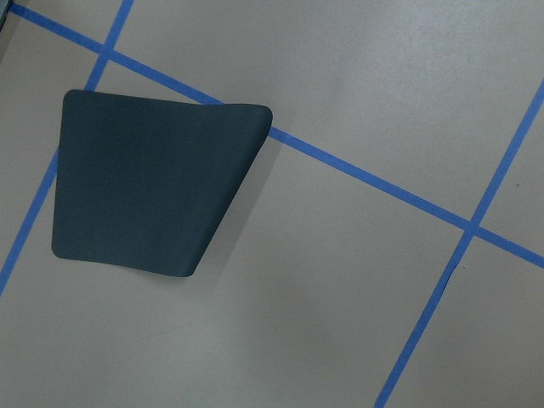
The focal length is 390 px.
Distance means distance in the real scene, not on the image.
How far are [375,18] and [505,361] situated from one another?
14.27 inches

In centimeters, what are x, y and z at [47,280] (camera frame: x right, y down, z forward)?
(-22.5, 7.8, 39.1)

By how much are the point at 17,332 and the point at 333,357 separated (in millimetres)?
320

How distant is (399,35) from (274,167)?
17.3 cm

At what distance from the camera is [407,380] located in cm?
39.5

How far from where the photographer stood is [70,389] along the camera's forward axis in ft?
1.31

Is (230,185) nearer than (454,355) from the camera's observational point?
Yes

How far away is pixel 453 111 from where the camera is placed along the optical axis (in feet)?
1.24

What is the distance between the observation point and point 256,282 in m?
0.39

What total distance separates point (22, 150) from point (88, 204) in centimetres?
8.5

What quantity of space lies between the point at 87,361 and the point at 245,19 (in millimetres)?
373

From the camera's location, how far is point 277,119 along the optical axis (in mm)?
379

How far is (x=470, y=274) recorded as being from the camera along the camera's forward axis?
0.39 m

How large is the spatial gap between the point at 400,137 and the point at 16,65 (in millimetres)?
378

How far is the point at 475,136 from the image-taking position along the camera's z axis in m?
0.38

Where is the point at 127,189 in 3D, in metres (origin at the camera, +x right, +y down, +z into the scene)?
(-0.141, -0.012, 0.380)

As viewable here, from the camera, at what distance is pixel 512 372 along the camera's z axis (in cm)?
39.3

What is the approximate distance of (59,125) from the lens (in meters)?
0.38

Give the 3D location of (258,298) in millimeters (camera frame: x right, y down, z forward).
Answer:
(-13, 96, 390)
